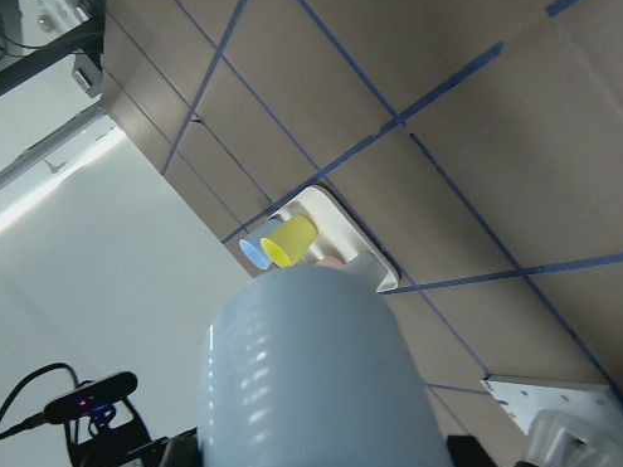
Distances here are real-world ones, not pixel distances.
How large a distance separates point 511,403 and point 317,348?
908 millimetres

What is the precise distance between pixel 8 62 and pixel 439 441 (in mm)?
1459

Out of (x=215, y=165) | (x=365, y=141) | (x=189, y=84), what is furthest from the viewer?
(x=215, y=165)

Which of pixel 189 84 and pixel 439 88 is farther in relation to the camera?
pixel 189 84

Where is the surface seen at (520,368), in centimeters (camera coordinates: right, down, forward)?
(30.9, 20.0, 87.9)

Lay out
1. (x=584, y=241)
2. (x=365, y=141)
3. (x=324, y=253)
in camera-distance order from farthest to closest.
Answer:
(x=324, y=253) → (x=365, y=141) → (x=584, y=241)

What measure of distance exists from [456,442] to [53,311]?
2.649 meters

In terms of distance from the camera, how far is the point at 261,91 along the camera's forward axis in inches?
34.74

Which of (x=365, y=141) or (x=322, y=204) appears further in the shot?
(x=322, y=204)

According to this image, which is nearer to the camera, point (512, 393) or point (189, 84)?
point (512, 393)

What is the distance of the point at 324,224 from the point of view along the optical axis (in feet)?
3.387

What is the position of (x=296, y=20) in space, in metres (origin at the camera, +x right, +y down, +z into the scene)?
(-0.019, -0.255, 0.713)

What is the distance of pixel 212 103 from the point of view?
1.035 metres

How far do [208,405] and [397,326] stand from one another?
0.059m

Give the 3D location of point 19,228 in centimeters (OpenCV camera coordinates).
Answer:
(-127.4, -2.3, 249.4)

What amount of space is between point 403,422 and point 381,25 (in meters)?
0.557

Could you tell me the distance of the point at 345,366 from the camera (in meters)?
0.133

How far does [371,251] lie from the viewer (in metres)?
0.961

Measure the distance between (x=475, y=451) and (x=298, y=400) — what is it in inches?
1.92

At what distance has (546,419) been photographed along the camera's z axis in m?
0.861

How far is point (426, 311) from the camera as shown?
0.977m

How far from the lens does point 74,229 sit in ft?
8.480

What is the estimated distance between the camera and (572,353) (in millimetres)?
761
